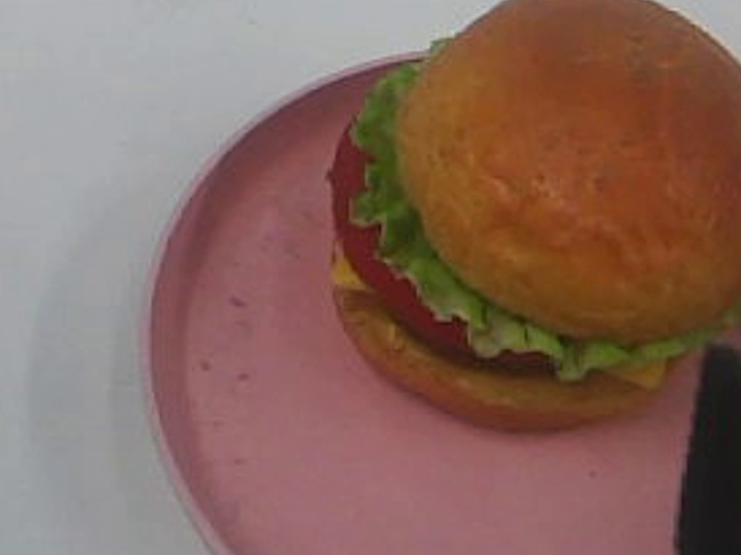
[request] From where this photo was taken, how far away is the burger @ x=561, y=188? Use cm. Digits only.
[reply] 32.3
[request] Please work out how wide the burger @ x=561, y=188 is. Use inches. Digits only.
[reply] 5.0
